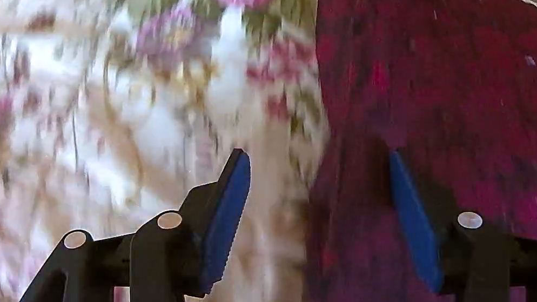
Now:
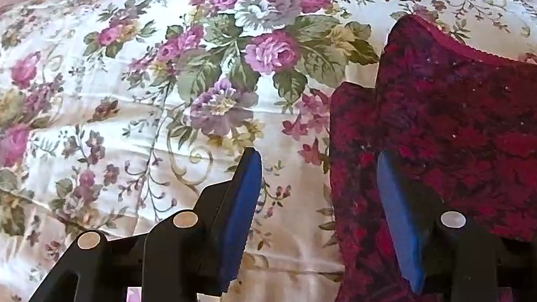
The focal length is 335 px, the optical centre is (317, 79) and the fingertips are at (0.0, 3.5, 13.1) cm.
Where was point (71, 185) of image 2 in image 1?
out of view
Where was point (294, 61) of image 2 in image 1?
[269, 1]
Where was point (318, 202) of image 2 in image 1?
[281, 169]
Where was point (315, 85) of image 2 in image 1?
[290, 30]
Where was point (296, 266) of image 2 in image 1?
[249, 247]
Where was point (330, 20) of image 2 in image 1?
out of view
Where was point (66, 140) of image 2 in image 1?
out of view
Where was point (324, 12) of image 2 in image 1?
out of view
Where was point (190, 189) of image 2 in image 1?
[124, 133]
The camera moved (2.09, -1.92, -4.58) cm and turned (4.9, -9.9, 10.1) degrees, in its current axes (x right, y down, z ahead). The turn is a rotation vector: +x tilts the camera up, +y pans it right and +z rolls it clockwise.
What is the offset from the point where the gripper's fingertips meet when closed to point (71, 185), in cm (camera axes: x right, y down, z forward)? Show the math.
Same point in image 1: out of view, so can't triangulate
Depth ≈ 22.3 cm
Right of the camera ≈ -21.6 cm
Down from the camera ≈ 9.2 cm
From the fingertips = (right, down, depth) - fingertips = (-21.6, 9.2, 22.3) - (0.0, 3.5, 13.1) = (-21.6, 5.7, 9.2) cm
Between the fingers? no
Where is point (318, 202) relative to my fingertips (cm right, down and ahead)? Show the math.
Same point in image 1: (281, 169)
Lens distortion: small
Corrected for the turn = (281, 169) rotated by (-4.9, 9.9, -10.1) degrees = (358, 200)
Disparity in x = 358 - 318 = 40 px
Pixels from centre = 358 - 317 = 41 px
Depth = (focal length × move right - pixels from centre × move ahead) / disparity = (335 × 2.09 - 41 × (-4.58)) / 40 = (700.15 - (-187.78)) / 40 = 887.93 / 40 = 22.2 cm
Right of the camera ≈ 0.0 cm
Down from the camera ≈ 8.6 cm
From the fingertips = (right, down, depth) - fingertips = (0.0, 8.6, 22.2) - (0.0, 3.5, 13.1) = (0.0, 5.1, 9.1) cm
Between the fingers? no
